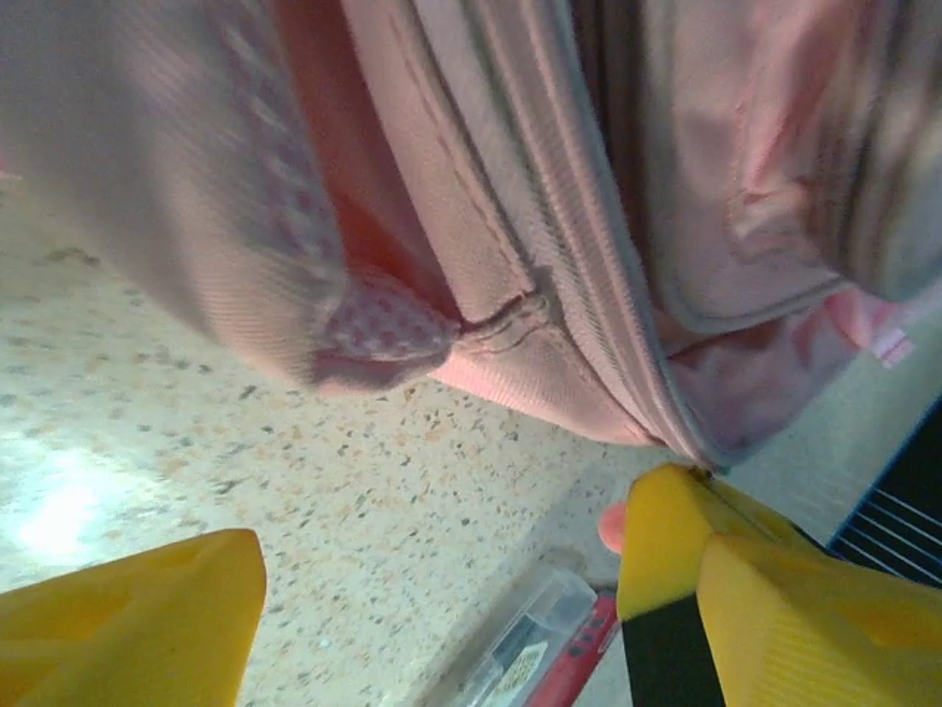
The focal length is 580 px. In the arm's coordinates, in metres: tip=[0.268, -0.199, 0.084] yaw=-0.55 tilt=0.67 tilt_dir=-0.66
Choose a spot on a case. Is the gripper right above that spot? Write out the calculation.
Case: pixel (515, 654)
Where the gripper would land: (298, 369)
Offset right in the image ≈ 0.062 m
Offset up in the image ≈ -0.157 m
Image right, in the arm's axes = (cos(yaw), sin(yaw)) = (cos(-0.55), sin(-0.55)) = (0.853, -0.523)
Image up, in the arm's axes = (-sin(yaw), cos(yaw)) = (0.523, 0.853)
Move = offset right · image right + offset up · image up = 0.062 · (0.853, -0.523) + (-0.157) · (0.523, 0.853) = (-0.029, -0.166) m
Target = tip + move = (0.268, -0.199) + (-0.029, -0.166) = (0.239, -0.365) m
Length of the move = √((-0.029)² + (-0.166)²) = 0.169 m
Lined up (within 0.02 m)? 0.169 ≥ 0.02, so no
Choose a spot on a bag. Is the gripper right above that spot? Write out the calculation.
Bag: pixel (486, 221)
Where the gripper would land: (298, 369)
Offset right in the image ≈ 0.008 m
Offset up in the image ≈ 0.053 m
Image right, in the arm's axes = (cos(yaw), sin(yaw)) = (cos(-0.55), sin(-0.55)) = (0.853, -0.523)
Image up, in the arm's axes = (-sin(yaw), cos(yaw)) = (0.523, 0.853)
Move = offset right · image right + offset up · image up = 0.008 · (0.853, -0.523) + 0.053 · (0.523, 0.853) = (0.035, 0.041) m
Target = tip + move = (0.268, -0.199) + (0.035, 0.041) = (0.303, -0.158) m
Length of the move = √(0.035² + 0.041²) = 0.054 m
Lined up (within 0.02 m)? 0.054 ≥ 0.02, so no
